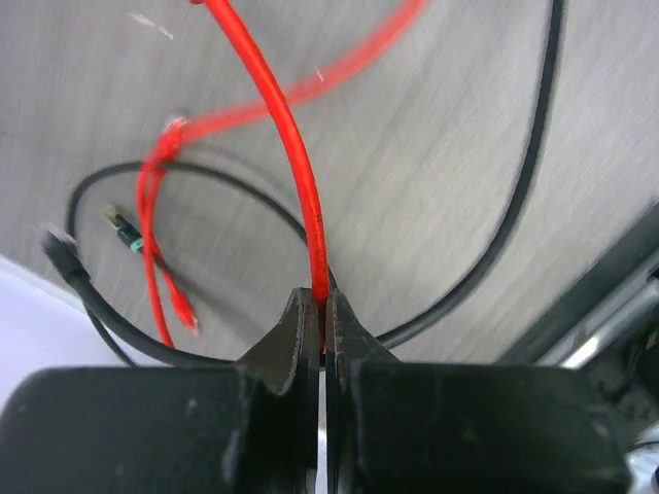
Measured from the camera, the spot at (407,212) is 27 cm away.
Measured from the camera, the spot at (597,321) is 29 cm away.
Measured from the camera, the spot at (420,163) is 26 cm away.
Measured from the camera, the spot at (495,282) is 28 cm away.
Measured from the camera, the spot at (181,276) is 33 cm away.
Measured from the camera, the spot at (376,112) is 25 cm away.
